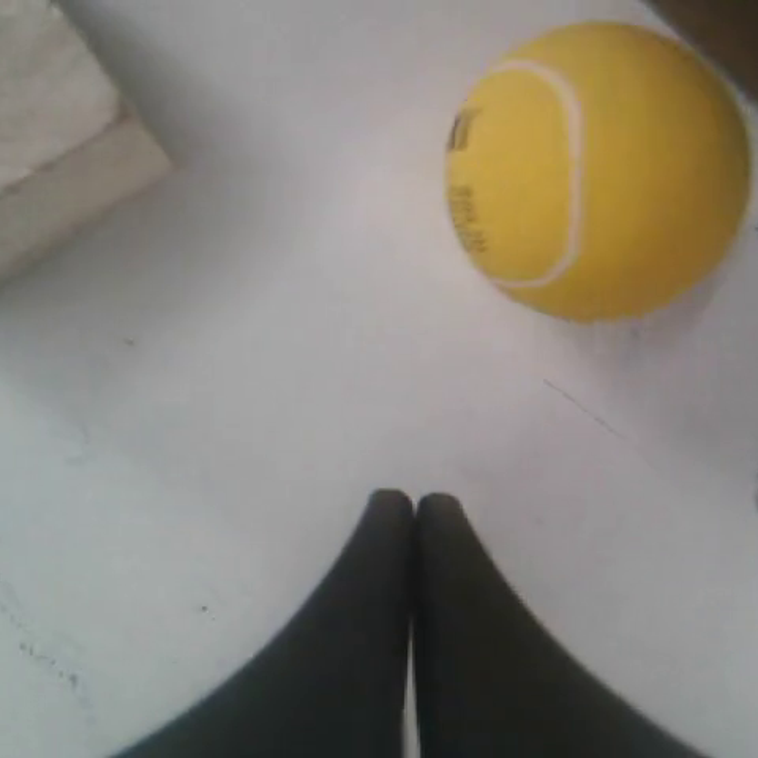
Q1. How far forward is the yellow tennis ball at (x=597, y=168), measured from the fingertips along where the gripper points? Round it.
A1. 3 cm.

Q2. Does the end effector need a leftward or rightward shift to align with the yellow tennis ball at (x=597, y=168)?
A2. Right.

